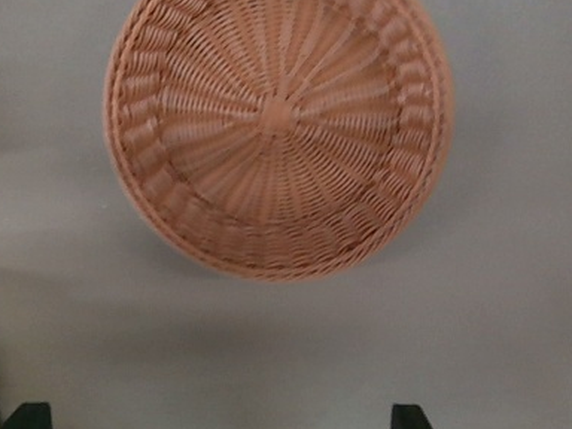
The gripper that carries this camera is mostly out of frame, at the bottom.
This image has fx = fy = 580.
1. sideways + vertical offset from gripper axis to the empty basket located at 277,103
2.2 cm right, 10.4 cm up.
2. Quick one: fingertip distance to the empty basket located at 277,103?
40.1 cm.
